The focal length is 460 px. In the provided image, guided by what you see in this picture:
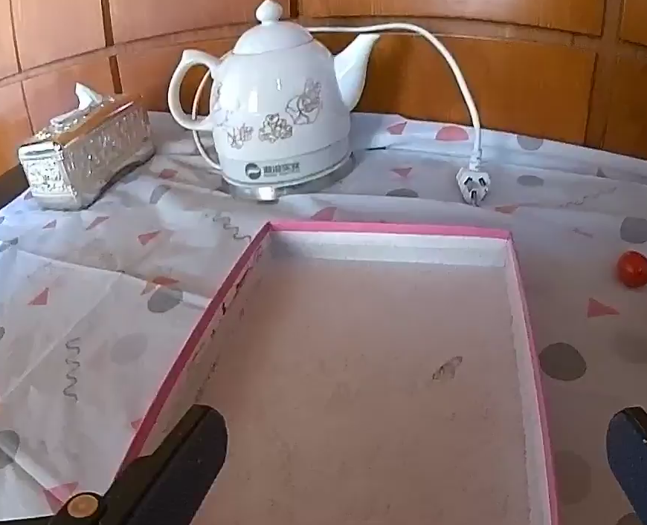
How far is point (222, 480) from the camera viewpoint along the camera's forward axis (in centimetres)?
20.4

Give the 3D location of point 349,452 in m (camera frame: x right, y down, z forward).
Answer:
(0.010, 0.094, 0.212)

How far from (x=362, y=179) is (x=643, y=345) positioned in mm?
320

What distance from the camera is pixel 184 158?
58.3 cm

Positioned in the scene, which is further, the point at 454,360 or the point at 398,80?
the point at 398,80

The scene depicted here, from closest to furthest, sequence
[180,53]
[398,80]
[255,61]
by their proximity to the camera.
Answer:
[255,61] → [398,80] → [180,53]

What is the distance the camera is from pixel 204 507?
0.631ft

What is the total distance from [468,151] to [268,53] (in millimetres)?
246

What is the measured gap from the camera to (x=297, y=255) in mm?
356

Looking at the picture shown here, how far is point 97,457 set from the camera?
0.728 ft

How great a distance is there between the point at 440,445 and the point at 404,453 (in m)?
0.019

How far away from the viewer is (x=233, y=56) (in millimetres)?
422

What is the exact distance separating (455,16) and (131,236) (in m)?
0.423

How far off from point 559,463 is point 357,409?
109mm

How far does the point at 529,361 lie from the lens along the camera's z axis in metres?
0.223

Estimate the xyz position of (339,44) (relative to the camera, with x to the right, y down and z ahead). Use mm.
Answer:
(10, -273, 527)

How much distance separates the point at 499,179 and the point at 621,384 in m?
0.281

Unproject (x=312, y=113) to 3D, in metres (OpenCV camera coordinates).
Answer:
(-0.014, -0.142, 0.424)

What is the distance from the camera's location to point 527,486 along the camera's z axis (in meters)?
0.179

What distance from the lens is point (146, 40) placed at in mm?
647

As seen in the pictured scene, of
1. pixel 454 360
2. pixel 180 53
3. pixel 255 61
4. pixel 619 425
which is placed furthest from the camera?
pixel 180 53

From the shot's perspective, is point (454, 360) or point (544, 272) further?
point (544, 272)

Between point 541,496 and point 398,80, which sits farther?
point 398,80
